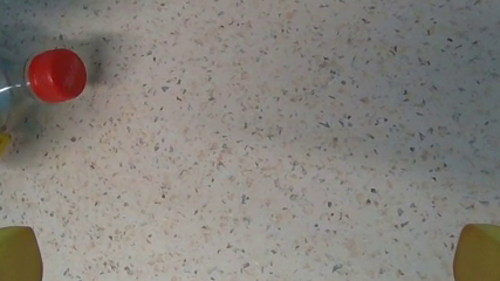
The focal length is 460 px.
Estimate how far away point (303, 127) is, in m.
0.229
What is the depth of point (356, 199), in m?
0.210
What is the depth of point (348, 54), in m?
0.229
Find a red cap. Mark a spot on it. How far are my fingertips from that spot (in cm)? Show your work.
Where the fingertips would meet: at (246, 249), depth ≈ 9.3 cm
Red cap: at (56, 74), depth ≈ 25.2 cm
Ahead = object depth − fingertip depth = 25.2 − 9.3 = 15.9 cm
Right of the fingertips ≈ -10.2 cm
Down from the fingertips ≈ -3.8 cm
Total distance = √(ahead² + right² + down²) = √(15.9² + (-10.2)² + (-3.8)²) = 19.3 cm
